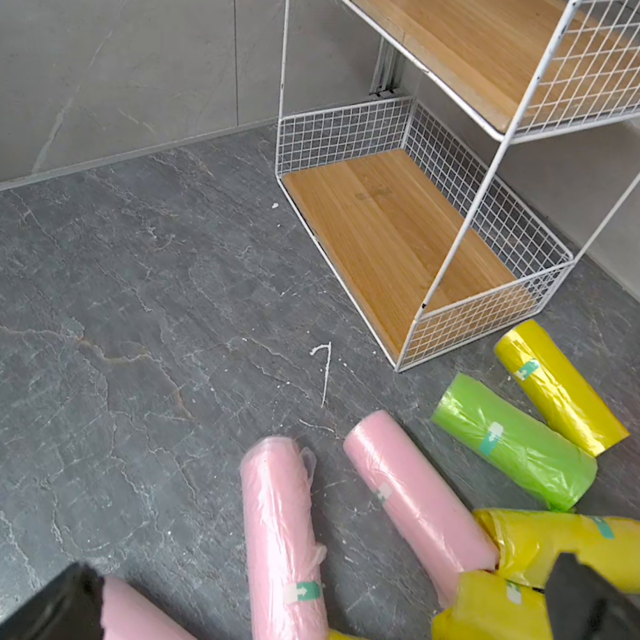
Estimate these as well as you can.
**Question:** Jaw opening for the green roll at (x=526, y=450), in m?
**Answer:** About 0.049 m

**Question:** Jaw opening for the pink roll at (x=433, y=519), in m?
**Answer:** About 0.049 m

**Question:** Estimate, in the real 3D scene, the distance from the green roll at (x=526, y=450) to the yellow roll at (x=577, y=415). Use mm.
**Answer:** About 71 mm

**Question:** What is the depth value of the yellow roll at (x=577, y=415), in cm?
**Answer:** About 42.4 cm

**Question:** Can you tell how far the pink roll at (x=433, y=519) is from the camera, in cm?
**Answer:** About 34.8 cm

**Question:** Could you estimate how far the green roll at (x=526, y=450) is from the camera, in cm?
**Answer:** About 39.2 cm

